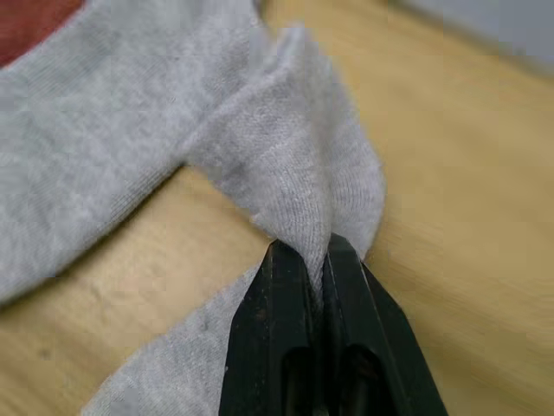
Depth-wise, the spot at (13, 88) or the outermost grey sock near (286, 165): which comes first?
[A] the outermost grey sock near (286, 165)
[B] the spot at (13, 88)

A

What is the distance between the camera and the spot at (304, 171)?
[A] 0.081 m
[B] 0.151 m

A

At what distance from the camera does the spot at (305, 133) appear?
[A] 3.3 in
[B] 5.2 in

A

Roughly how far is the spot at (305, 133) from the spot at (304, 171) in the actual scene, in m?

0.010 m.

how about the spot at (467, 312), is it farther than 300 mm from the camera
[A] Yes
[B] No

B

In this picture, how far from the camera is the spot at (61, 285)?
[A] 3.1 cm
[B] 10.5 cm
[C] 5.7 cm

B

